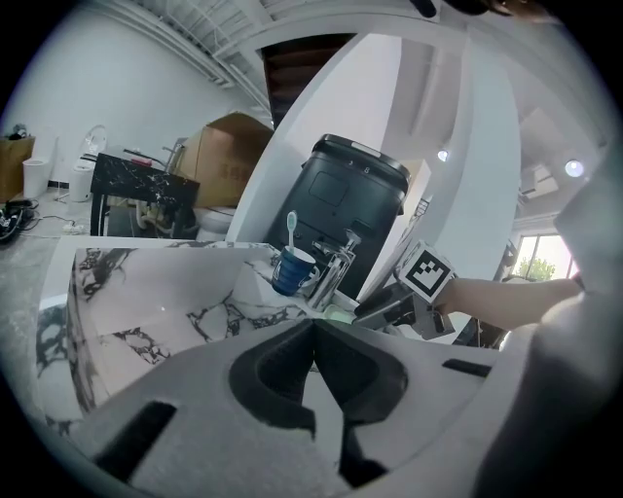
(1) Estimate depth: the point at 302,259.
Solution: Somewhere near 28.2 centimetres.
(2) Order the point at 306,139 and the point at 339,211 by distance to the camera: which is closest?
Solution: The point at 339,211 is in front.
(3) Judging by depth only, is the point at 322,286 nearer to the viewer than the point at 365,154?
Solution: yes
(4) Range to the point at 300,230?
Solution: Somewhere near 68.3 centimetres.
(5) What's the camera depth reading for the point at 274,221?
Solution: 74.3 centimetres or so.
